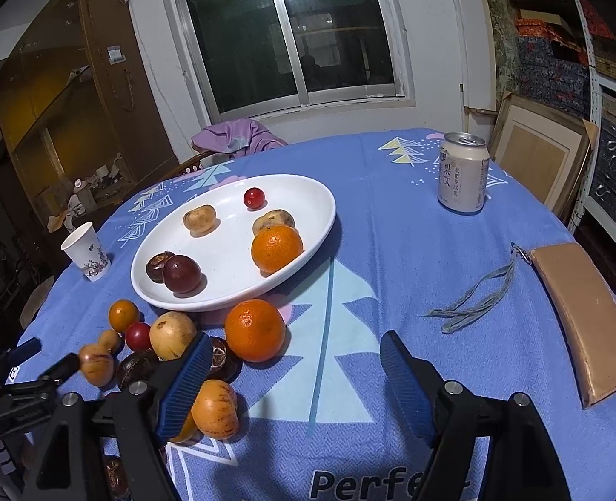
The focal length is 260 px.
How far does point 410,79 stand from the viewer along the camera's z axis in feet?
3.56

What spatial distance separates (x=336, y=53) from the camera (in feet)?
3.69

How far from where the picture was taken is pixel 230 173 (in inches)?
20.86

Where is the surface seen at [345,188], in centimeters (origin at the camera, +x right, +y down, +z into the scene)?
(5.7, -9.2, 38.1)

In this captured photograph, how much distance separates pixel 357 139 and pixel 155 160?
3.846 ft

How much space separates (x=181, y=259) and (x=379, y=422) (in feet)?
0.73

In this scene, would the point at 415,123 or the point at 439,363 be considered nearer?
the point at 439,363

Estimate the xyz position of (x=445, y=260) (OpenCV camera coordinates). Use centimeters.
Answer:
(13.4, 0.9, 23.1)

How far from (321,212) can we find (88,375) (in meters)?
0.30

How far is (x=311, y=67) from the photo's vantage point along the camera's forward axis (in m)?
1.18

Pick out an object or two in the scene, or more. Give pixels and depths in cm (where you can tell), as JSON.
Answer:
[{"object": "tan pouch", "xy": [581, 312]}, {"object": "large orange", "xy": [256, 329], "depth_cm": 16.9}, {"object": "drink can", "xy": [463, 174], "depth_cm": 25.4}, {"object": "grey strap", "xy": [482, 306], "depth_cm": 17.8}, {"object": "tan striped fruit", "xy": [216, 408], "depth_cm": 12.9}, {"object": "white oval plate", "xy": [232, 269], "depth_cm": 27.0}]

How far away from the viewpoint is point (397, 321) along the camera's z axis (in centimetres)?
19.1

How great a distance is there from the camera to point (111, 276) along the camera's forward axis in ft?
1.08

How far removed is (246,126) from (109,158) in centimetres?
103.6

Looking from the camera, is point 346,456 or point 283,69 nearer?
point 346,456

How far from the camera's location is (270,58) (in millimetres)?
1160

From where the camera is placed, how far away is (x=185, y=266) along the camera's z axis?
235 mm

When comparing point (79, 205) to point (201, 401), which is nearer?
point (201, 401)
